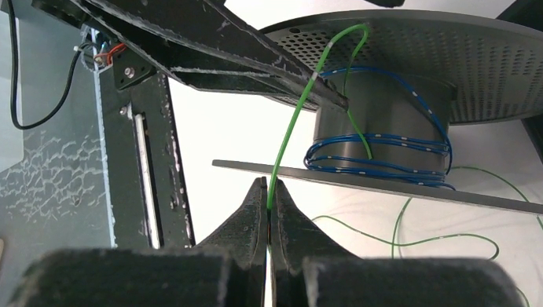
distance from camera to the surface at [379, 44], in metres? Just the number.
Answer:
0.15
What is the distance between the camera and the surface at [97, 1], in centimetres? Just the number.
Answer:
9
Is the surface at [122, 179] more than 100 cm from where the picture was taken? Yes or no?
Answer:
No
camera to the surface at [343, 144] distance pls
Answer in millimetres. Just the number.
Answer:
177
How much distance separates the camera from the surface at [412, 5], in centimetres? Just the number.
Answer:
31
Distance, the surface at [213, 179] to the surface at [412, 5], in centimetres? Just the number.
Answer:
27
